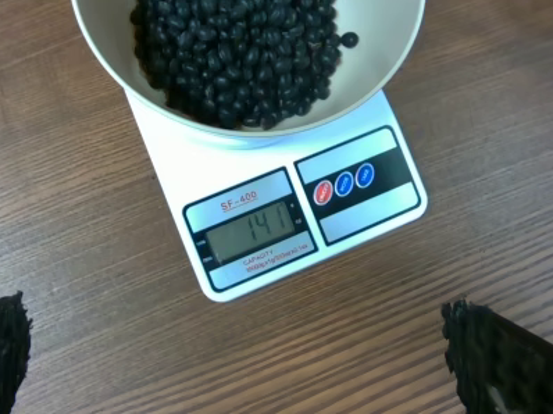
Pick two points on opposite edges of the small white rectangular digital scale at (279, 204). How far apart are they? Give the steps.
True span ≈ 15.2 cm
Opposite edges: (168, 203), (394, 113)
Apparent span = sqrt((394 - 168)^2 + (203 - 113)^2) = 243 px
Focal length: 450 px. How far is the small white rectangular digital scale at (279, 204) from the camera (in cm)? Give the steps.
Depth = focal length * true span / apparent span = 450 * 15.2 / 243 = 28.1 cm
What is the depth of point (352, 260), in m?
0.291
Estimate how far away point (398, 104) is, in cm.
31.3
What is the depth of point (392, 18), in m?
0.232
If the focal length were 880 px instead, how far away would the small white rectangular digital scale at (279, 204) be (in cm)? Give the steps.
Depth = focal length * true span / apparent span = 880 * 15.2 / 243 = 55.0 cm
